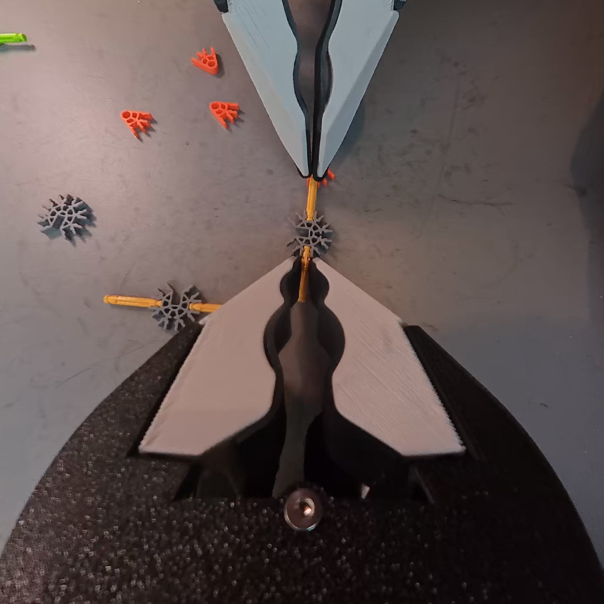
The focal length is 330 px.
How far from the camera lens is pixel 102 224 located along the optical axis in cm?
16.1

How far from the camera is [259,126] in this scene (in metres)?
0.172

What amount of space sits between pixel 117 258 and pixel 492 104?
20.6 cm

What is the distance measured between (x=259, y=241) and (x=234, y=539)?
127 millimetres

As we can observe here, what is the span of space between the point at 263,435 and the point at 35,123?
20.4 cm

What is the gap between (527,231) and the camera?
158mm

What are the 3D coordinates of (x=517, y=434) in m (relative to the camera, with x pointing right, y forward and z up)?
(0.044, 0.067, -0.027)

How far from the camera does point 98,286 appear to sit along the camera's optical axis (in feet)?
0.509

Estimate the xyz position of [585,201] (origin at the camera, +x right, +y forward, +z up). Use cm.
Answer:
(14.0, 16.1, 5.0)

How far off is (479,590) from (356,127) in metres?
0.182

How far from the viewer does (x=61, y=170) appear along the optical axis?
0.168 meters

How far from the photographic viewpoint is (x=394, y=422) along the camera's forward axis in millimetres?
70

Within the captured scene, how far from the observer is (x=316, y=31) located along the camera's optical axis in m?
0.184

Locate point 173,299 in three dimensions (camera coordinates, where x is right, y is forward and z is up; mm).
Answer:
(-58, 153, 1)

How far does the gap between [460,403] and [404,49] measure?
196 millimetres

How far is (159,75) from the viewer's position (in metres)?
0.179

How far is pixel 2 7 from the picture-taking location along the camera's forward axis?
0.189 meters
